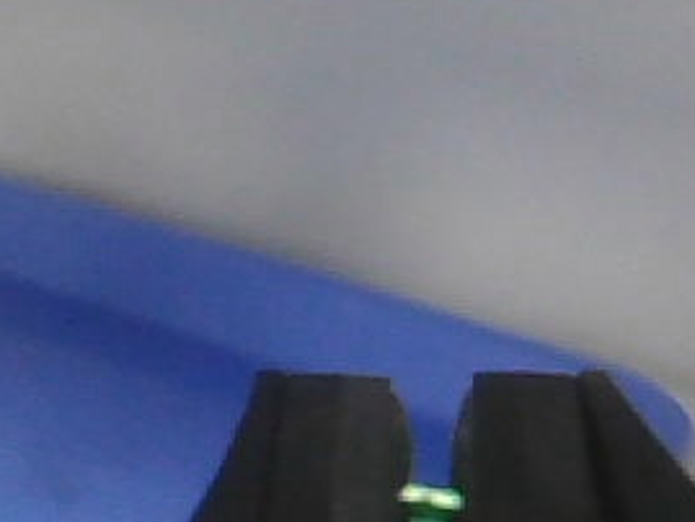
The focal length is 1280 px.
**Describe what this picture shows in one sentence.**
A blurry close-up shows two dark gripper fingers over a blue tray-like object on a pale grey surface, with a small shiny green thing between the fingertips.

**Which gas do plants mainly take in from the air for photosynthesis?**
Carbon dioxide

**How big is the depth gap between the surface at <383, 63> and the point at <427, 510>? Report lengths in inches.**
17.7

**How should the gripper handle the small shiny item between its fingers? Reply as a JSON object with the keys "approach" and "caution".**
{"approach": "close both fingers slowly and evenly around it", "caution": "shiny surfaces may be slippery, so check the grip before lifting"}

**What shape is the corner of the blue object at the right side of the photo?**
Rounded

